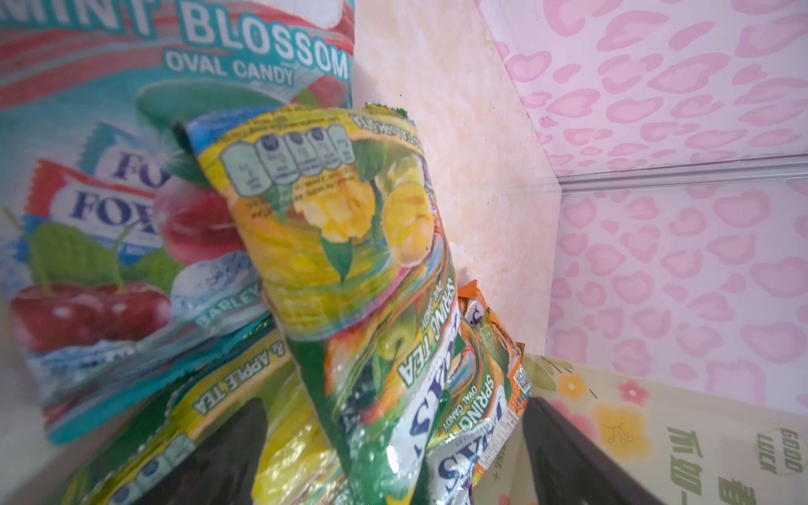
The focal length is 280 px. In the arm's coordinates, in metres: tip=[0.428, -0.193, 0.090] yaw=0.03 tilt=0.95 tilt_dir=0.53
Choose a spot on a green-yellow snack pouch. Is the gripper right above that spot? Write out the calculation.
Green-yellow snack pouch: at (318, 176)
Spot straight below the gripper: (385, 413)
Offset right in the image ~ -0.020 m
Offset up in the image ~ 0.072 m
Image right, in the arm's axes = (cos(yaw), sin(yaw)) = (cos(0.03), sin(0.03)) = (1.000, 0.030)
Image up, in the arm's axes = (-sin(yaw), cos(yaw)) = (-0.030, 1.000)
Move = offset right * image right + offset up * image up = -0.020 * (1.000, 0.030) + 0.072 * (-0.030, 1.000) = (-0.022, 0.071) m
Goal = tip + move = (0.428, -0.193) + (-0.022, 0.071) = (0.406, -0.122) m
Distance to move = sqrt((-0.022)**2 + 0.071**2) = 0.074 m
Lined up (within 0.02 m)? 0.074 >= 0.02, so no
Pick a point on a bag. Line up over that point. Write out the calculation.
Bag: at (130, 279)
Spot straight below the gripper: (385, 413)
Offset right in the image ~ -0.055 m
Offset up in the image ~ 0.045 m
Image right, in the arm's axes = (cos(yaw), sin(yaw)) = (cos(0.03), sin(0.03)) = (1.000, 0.030)
Image up, in the arm's axes = (-sin(yaw), cos(yaw)) = (-0.030, 1.000)
Move = offset right * image right + offset up * image up = -0.055 * (1.000, 0.030) + 0.045 * (-0.030, 1.000) = (-0.056, 0.043) m
Goal = tip + move = (0.428, -0.193) + (-0.056, 0.043) = (0.372, -0.150) m
Distance to move = sqrt((-0.056)**2 + 0.043**2) = 0.071 m
Lined up before moving (within 0.02 m)? 0.071 >= 0.02, so no
